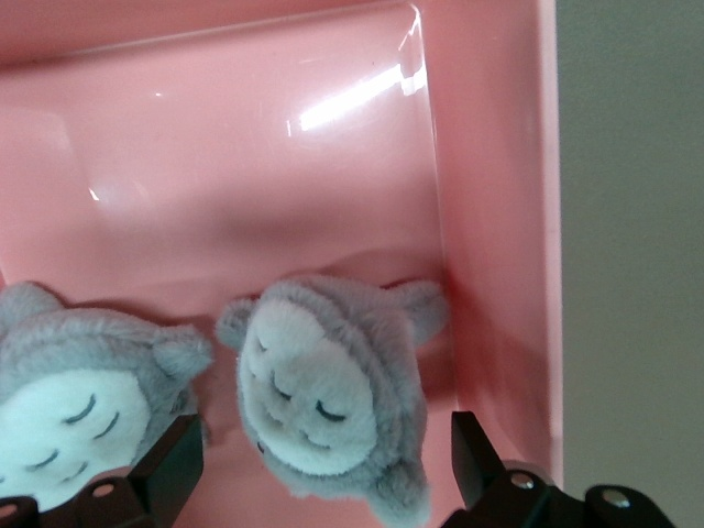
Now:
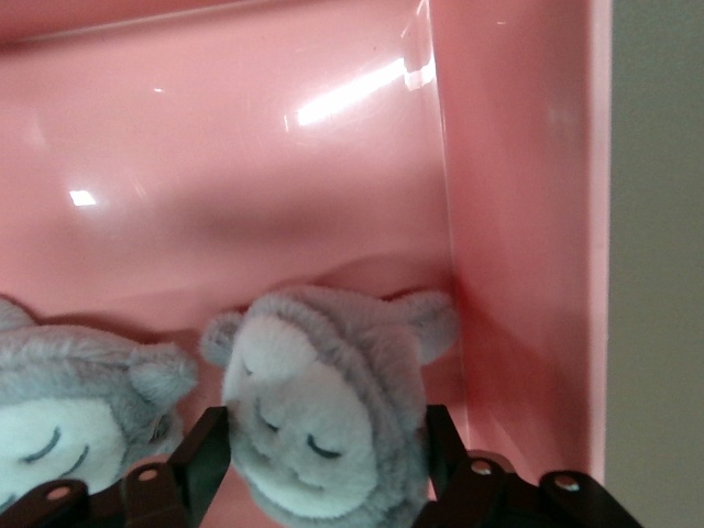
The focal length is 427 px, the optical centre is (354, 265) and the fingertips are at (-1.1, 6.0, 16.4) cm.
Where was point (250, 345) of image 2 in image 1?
[264, 325]
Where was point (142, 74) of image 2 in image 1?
[163, 85]
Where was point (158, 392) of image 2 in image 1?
[179, 367]
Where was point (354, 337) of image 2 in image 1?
[356, 318]
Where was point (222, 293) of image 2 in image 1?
[235, 282]
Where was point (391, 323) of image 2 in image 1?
[388, 308]
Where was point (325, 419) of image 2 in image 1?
[332, 387]
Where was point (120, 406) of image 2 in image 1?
[146, 379]
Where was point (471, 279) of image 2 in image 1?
[459, 271]
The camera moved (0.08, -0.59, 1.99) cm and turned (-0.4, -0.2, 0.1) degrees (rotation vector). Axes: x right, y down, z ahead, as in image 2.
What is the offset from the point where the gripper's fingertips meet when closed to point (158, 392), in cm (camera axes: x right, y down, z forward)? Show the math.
Same point in image 1: (179, 367)
Lens distortion: small
Without the rotation = (179, 367) rotated by (0.4, 0.2, -0.1) degrees = (181, 364)
Disparity in y = 364 − 392 = -28 px
Pixels from centre = 364 − 265 = 99 px
Depth = (focal length × move down − pixels from centre × move ahead) / disparity = (427 × (-0.59) − 99 × 1.99) / (-28) = (-251.93 − 197.01) / (-28) = -448.94 / (-28) = 16.0 cm
Right of the camera = (x − centre x) × depth / focal length = (158 − 354) × 16.0 / 427 = -7.3 cm
Down from the camera = (y − centre y) × depth / focal length = (392 − 265) × 16.0 / 427 = 4.8 cm
From the fingertips = (right, down, depth) − fingertips = (-7.3, 4.8, 16.0) − (-1.1, 6.0, 16.4) = (-6.2, -1.2, -0.4) cm
If I closed now, would that point be between the fingertips? no
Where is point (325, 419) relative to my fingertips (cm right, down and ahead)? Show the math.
Same point in image 1: (332, 387)
Lens distortion: small
Without the rotation = (332, 387) rotated by (0.4, 0.2, -0.1) degrees = (334, 384)
Disparity in y = 384 − 419 = -35 px
Pixels from centre = 384 − 265 = 119 px
Depth = (focal length × move down − pixels from centre × move ahead) / disparity = (427 × (-0.59) − 119 × 1.99) / (-35) = (-251.93 − 236.81) / (-35) = -488.74 / (-35) = 14.0 cm
Right of the camera = (x − centre x) × depth / focal length = (325 − 354) × 14.0 / 427 = -1.0 cm
Down from the camera = (y − centre y) × depth / focal length = (419 − 265) × 14.0 / 427 = 5.0 cm
From the fingertips = (right, down, depth) − fingertips = (-1.0, 5.0, 14.0) − (-1.1, 6.0, 16.4) = (0.1, -1.0, -2.4) cm
If I closed now, would that point be between the fingertips? maybe
